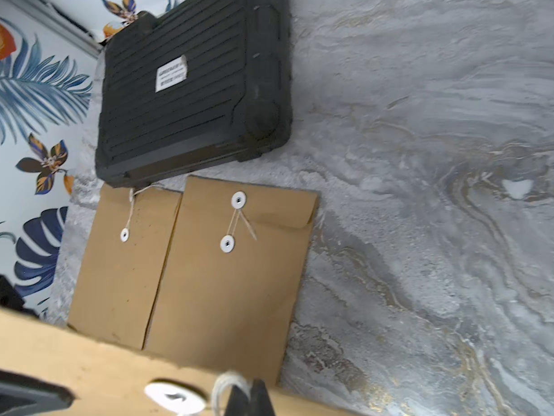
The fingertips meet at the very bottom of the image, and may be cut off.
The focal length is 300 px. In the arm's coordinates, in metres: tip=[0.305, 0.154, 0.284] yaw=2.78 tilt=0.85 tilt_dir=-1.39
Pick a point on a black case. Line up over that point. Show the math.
Black case: at (221, 117)
Spot straight below the gripper: (384, 333)
Gap right in the image ≈ -0.167 m
Gap up in the image ≈ 0.251 m
Image right, in the arm's axes = (cos(yaw), sin(yaw)) = (cos(2.78), sin(2.78)) = (-0.935, 0.354)
Image up, in the arm's axes = (-sin(yaw), cos(yaw)) = (-0.354, -0.935)
Move = gap right × image right + gap up × image up = -0.167 × (-0.935, 0.354) + 0.251 × (-0.354, -0.935) = (0.067, -0.294) m
New position = tip + move = (0.305, 0.154) + (0.067, -0.294) = (0.372, -0.140) m
Distance to move = √(0.067² + (-0.294)²) = 0.302 m
Already lined up (within 0.02 m)? 0.302 ≥ 0.02, so no
